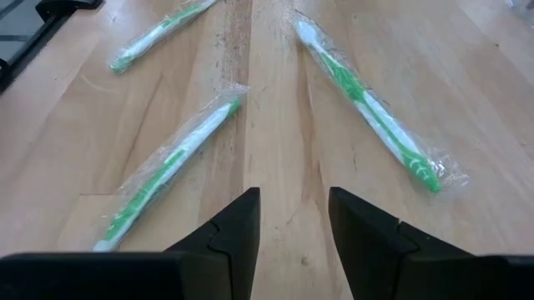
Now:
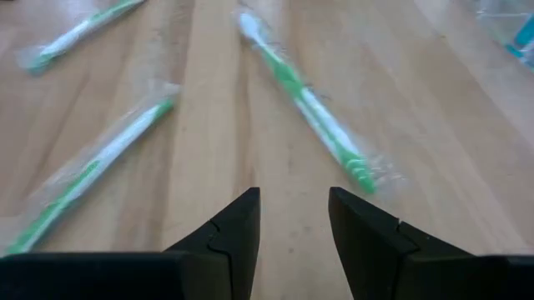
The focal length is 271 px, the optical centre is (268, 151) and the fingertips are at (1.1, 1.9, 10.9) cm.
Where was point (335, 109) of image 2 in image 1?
[393, 112]
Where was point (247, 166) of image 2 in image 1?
[313, 162]
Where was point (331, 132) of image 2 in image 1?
[393, 134]
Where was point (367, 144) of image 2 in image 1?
[427, 146]
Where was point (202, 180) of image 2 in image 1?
[273, 173]
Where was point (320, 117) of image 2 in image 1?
[381, 119]
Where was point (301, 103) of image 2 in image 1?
[362, 105]
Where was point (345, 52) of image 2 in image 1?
[399, 58]
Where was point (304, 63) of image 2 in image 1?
[360, 67]
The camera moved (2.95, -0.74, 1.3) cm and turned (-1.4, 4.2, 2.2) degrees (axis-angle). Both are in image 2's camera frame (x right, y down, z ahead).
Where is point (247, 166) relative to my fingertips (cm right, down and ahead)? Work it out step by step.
Same point in image 1: (313, 162)
Lens distortion: small
Without the rotation = (313, 162) rotated by (1.4, -4.2, -2.2) degrees = (293, 154)
Parallax in x = 293 - 247 = 46 px
Pixels from centre = 293 - 268 = 25 px
Depth = (focal length * move right - pixels from centre * move ahead) / parallax = (271 * 2.95 - 25 * 1.3) / 46 = (799.45 - 32.5) / 46 = 766.95 / 46 = 16.7 cm
Right of the camera = (x - centre x) * depth / focal length = (247 - 268) * 16.7 / 271 = -1.3 cm
Down from the camera = (y - centre y) * depth / focal length = (166 - 151) * 16.7 / 271 = 0.9 cm
Offset = (right, down, depth) - fingertips = (-1.3, 0.9, 16.7) - (1.1, 1.9, 10.9) = (-2.4, -1.0, 5.8) cm
Would the fingertips close on that exact spot? no
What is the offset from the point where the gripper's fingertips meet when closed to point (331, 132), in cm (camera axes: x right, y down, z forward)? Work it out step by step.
Same point in image 1: (393, 134)
Lens distortion: small
Without the rotation = (393, 134) rotated by (1.4, -4.2, -2.2) degrees = (369, 124)
Parallax in x = 369 - 331 = 38 px
Pixels from centre = 369 - 268 = 101 px
Depth = (focal length * move right - pixels from centre * move ahead) / parallax = (271 * 2.95 - 101 * 1.3) / 38 = (799.45 - 131.3) / 38 = 668.15 / 38 = 17.6 cm
Right of the camera = (x - centre x) * depth / focal length = (331 - 268) * 17.6 / 271 = 4.1 cm
Down from the camera = (y - centre y) * depth / focal length = (132 - 151) * 17.6 / 271 = -1.2 cm
Offset = (right, down, depth) - fingertips = (4.1, -1.2, 17.6) - (1.1, 1.9, 10.9) = (3.0, -3.1, 6.7) cm
Would the fingertips close on that exact spot? no
